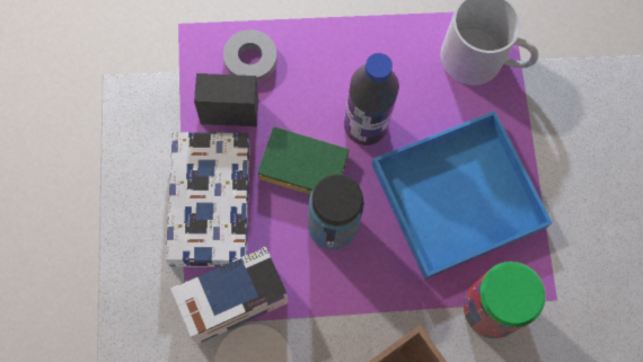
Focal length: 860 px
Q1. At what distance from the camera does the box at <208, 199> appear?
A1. Looking through the camera, the box at <208, 199> is about 41.4 inches away.

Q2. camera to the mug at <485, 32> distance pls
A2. The image puts the mug at <485, 32> at a depth of 46.0 inches.

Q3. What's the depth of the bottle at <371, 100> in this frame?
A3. The bottle at <371, 100> has a depth from the camera of 38.9 inches.

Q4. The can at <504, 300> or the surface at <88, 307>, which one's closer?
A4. Between the can at <504, 300> and the surface at <88, 307>, the nearer to the camera turns out to be the can at <504, 300>.

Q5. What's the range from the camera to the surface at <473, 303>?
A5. The z-distance from the camera to the surface at <473, 303> is 39.3 inches.

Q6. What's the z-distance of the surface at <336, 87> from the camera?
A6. The distance between the lens and the surface at <336, 87> is 45.0 inches.

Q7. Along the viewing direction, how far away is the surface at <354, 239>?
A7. From the viewpoint of this photo, the surface at <354, 239> is 42.6 inches away.

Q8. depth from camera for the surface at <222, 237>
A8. Along the camera's viewing axis, the surface at <222, 237> is 40.8 inches out.

